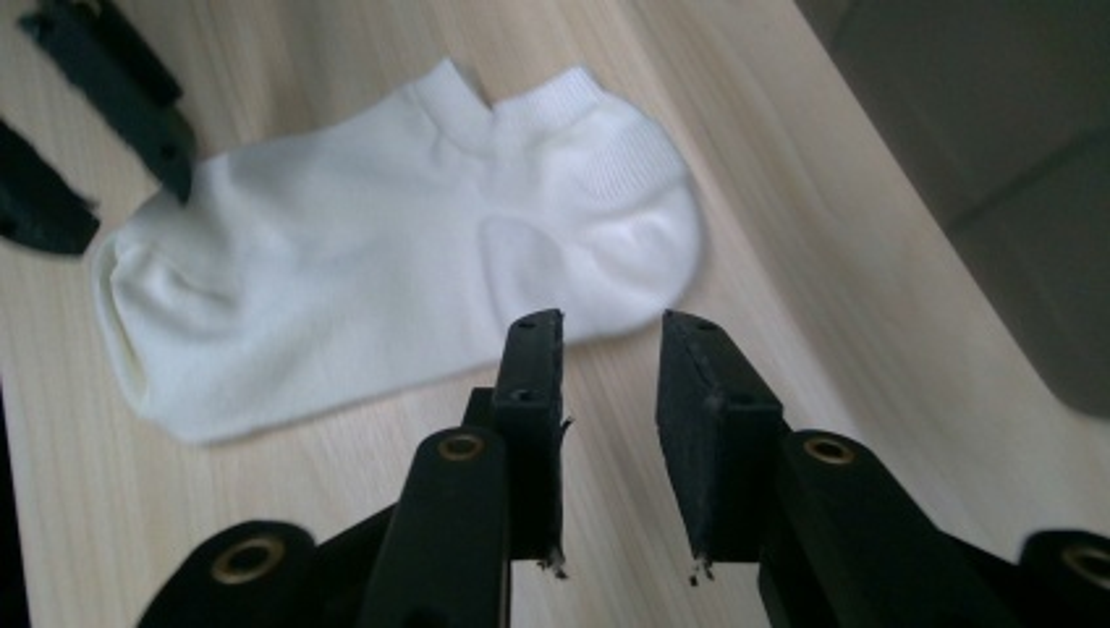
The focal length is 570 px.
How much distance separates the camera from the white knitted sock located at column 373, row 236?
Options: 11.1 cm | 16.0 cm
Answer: 16.0 cm
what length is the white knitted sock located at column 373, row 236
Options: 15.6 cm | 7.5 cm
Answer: 15.6 cm
